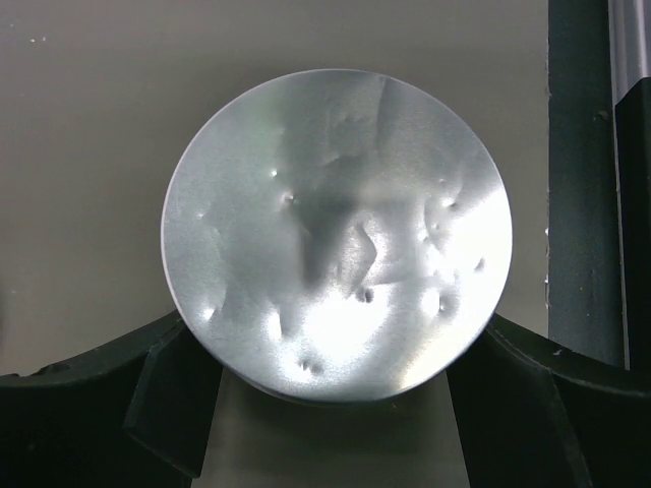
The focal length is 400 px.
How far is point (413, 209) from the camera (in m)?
0.092
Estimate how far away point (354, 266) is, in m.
0.089
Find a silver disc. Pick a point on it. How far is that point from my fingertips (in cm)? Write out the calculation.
Where the fingertips would meet: at (333, 295), depth ≈ 14.9 cm
Silver disc: at (336, 231), depth ≈ 9.0 cm
Forward = object depth − fingertip depth = 9.0 − 14.9 = -5.9 cm
Right of the fingertips ≈ 0.0 cm
Down from the fingertips ≈ -2.2 cm
Distance = √(forward² + right² + down²) = √((-5.9)² + 0.0² + (-2.2)²) = 6.3 cm
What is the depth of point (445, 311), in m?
0.087
